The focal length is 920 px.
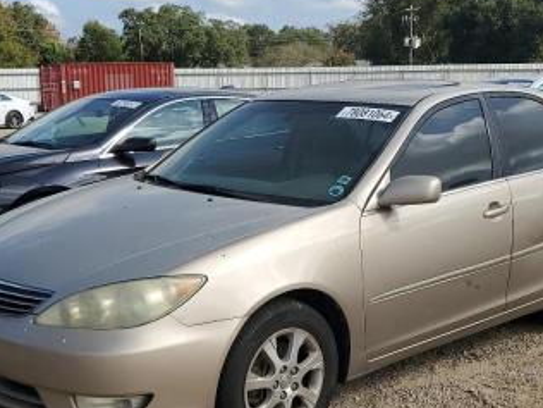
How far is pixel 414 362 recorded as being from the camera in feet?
17.0

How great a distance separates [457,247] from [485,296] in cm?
41

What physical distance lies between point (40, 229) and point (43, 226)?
51 mm

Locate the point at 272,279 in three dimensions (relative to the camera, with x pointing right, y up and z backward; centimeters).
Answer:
(0, -32, -384)

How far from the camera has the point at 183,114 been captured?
7938mm

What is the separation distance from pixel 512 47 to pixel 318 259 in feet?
204

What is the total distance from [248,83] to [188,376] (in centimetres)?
4239

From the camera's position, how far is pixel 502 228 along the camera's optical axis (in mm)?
4907

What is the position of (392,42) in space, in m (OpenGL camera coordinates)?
(9.59, 12.75, -74.57)

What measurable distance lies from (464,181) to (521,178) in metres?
0.47

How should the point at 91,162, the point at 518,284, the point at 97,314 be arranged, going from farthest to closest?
the point at 91,162, the point at 518,284, the point at 97,314

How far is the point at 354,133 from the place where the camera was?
4.71 metres

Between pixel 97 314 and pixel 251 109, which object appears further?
pixel 251 109

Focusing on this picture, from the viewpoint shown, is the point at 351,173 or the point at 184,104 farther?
the point at 184,104

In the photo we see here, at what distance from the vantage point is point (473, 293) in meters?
4.79

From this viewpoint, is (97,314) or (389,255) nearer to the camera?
(97,314)

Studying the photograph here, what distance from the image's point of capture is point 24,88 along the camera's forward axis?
49.6 metres

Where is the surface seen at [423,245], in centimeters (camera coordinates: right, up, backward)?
(74, -20, -448)

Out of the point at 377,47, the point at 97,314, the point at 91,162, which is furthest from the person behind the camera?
the point at 377,47

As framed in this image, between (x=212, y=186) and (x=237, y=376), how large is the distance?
131 cm

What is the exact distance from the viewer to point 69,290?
3.68 meters

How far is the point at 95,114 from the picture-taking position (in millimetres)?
8060

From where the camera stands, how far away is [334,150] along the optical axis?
4676 millimetres
